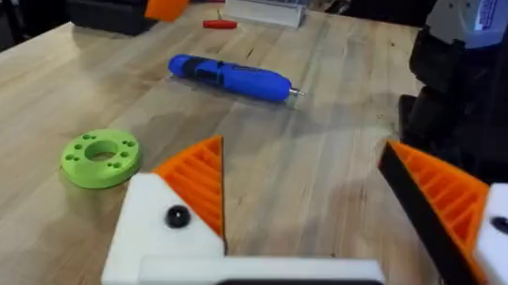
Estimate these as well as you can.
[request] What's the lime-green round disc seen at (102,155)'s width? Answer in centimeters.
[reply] Maybe 8.7 cm.
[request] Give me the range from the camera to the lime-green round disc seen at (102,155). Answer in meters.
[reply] About 0.419 m.
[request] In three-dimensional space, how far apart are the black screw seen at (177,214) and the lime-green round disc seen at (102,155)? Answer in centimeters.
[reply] The distance is about 31.4 cm.
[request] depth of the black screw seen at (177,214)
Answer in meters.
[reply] The black screw seen at (177,214) sits about 0.133 m away.
